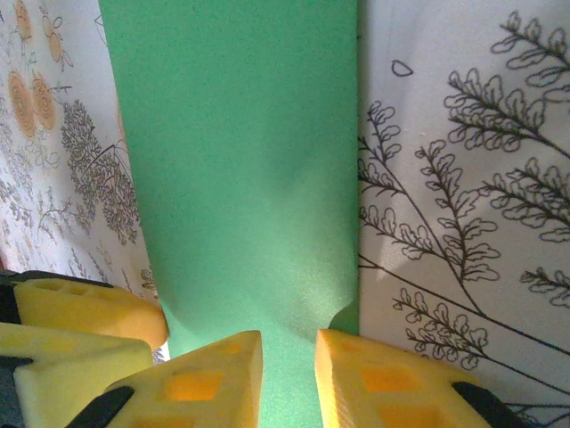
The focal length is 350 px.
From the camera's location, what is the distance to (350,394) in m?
0.06

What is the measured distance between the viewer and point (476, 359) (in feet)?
0.22

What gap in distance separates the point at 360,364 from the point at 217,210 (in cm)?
5.9

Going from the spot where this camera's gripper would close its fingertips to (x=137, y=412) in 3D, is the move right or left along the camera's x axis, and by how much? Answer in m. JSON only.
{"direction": "left", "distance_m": 0.026}

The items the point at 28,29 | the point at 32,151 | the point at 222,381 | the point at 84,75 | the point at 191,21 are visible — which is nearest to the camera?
the point at 222,381

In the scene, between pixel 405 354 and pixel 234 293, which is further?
pixel 234 293

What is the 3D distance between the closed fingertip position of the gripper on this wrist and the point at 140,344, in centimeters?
6.0

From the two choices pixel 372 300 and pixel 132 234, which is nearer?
pixel 372 300

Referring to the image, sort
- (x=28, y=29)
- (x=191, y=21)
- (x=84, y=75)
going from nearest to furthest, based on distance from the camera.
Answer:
(x=191, y=21) < (x=84, y=75) < (x=28, y=29)

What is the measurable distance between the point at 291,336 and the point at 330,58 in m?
0.07

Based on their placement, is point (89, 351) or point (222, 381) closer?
point (222, 381)

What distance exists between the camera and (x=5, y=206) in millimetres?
322

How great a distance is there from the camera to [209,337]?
0.428ft

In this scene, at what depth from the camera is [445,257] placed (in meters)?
0.07

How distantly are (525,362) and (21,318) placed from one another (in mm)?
175

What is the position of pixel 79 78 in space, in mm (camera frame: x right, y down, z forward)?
(-90, -58, 148)

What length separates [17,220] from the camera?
0.31 m

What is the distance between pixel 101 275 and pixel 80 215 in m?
0.04

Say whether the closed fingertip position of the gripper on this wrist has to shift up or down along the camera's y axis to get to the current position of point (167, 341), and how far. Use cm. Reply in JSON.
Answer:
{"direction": "down", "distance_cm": 2.2}

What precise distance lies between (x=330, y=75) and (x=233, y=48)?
0.03m

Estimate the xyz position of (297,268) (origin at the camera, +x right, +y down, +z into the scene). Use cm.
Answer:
(0.3, 1.4, 9.0)

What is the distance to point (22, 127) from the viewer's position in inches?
8.75

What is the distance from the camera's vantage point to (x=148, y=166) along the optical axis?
12.6cm

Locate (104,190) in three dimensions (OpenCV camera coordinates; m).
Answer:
(-0.086, -0.011, 0.162)

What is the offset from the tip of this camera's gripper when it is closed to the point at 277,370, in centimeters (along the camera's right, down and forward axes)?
(-0.4, 1.3, 1.4)

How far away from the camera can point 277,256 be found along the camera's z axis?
94mm

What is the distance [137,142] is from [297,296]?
0.269 feet
